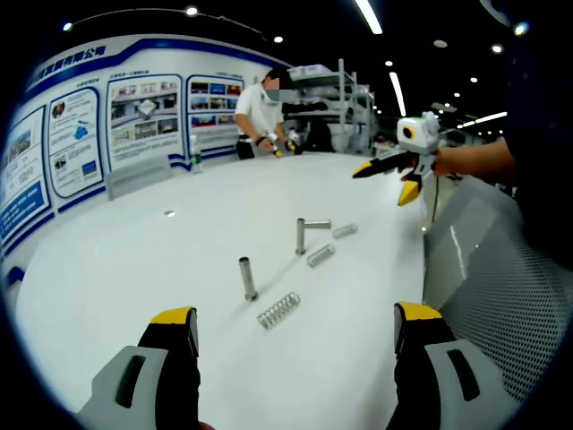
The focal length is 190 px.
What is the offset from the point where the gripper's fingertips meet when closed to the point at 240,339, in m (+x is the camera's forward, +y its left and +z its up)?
(0.045, 0.055, -0.063)

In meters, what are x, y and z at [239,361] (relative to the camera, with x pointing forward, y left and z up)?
(0.137, 0.049, -0.133)

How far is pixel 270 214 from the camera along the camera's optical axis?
1.422ft

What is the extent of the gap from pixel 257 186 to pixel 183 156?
1.901 metres

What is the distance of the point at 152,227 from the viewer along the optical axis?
37.6 cm

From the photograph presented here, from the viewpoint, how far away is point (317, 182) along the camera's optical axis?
69.5 cm

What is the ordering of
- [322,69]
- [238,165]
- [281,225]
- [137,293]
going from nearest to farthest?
1. [137,293]
2. [281,225]
3. [238,165]
4. [322,69]

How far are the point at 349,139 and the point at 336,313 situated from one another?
2726mm

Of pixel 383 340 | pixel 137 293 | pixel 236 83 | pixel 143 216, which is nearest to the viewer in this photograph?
pixel 383 340

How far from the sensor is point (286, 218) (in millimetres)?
417

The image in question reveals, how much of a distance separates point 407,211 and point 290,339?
44.4 centimetres

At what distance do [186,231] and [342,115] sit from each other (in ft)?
7.480

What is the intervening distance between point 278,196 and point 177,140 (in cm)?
203.1

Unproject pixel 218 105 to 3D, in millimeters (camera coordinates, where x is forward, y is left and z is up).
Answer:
(2103, 986, 1555)

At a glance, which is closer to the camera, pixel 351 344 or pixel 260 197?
pixel 351 344

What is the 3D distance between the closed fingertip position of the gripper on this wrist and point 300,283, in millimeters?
124

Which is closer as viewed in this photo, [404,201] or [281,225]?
[404,201]

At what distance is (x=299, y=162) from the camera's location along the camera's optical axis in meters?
1.144

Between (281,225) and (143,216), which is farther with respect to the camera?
(143,216)

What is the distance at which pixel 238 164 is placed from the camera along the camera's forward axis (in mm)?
1149

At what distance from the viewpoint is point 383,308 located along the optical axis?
18.8cm

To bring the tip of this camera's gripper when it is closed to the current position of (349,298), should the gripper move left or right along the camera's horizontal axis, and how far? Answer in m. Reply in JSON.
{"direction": "right", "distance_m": 0.067}

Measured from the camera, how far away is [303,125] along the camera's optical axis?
9.721 feet

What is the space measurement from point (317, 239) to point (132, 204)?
0.708 m

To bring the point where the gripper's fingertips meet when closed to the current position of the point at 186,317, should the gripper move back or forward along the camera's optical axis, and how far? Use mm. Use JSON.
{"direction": "back", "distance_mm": 34}

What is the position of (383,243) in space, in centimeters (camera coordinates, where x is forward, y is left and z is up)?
(31.6, -16.8, -4.3)

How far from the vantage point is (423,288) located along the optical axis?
0.208 meters
